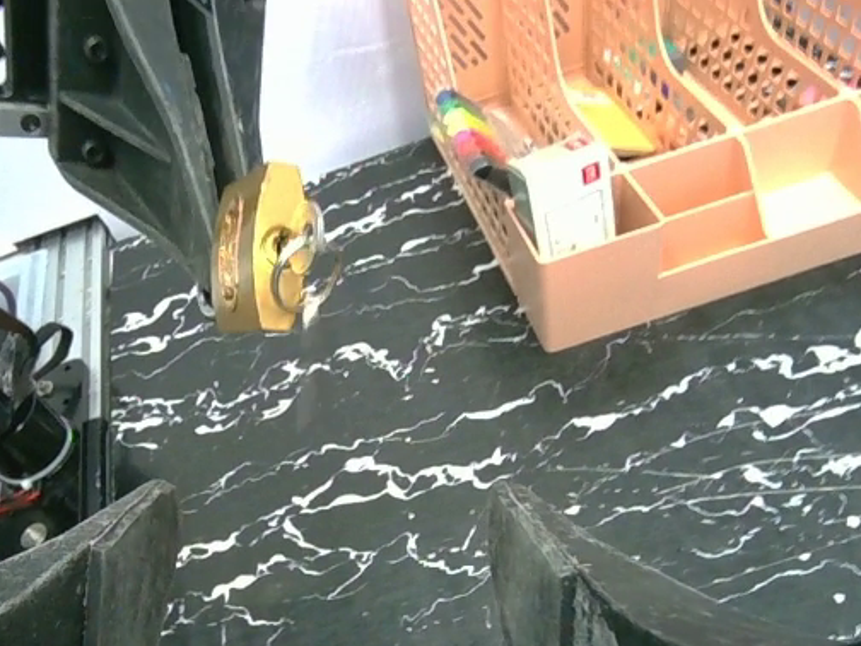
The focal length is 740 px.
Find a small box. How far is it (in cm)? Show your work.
Location: (562, 171)
Edge pixels: (551, 145), (582, 248)
Apparent size = √((582 - 551)² + (248 - 145)²) = 108 px
Actual size ≈ 6.9 cm
Depth = focal length × actual size / apparent size = 740 × 6.9 / 108 = 47.3 cm
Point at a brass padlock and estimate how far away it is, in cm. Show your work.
Location: (265, 209)
Edge pixels: (263, 164), (263, 330)
Apparent size = 330 - 164 = 166 px
Actual size ≈ 3.6 cm
Depth = focal length × actual size / apparent size = 740 × 3.6 / 166 = 16.0 cm
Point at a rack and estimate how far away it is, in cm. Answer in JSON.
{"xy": [819, 115], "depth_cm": 50.1}
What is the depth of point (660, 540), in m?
0.434
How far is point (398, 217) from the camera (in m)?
0.672
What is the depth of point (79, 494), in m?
0.557
